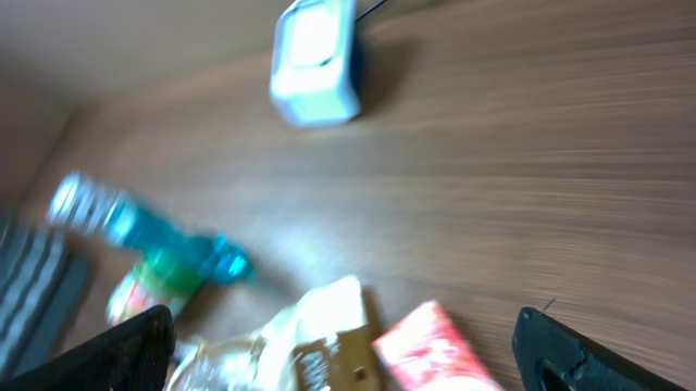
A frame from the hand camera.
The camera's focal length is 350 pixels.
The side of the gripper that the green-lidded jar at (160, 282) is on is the left.
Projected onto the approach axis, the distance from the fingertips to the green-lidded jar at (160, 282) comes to 20.5 centimeters.
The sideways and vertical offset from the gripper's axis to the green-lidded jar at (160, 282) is 18.3 centimeters left and 15.2 centimeters down.
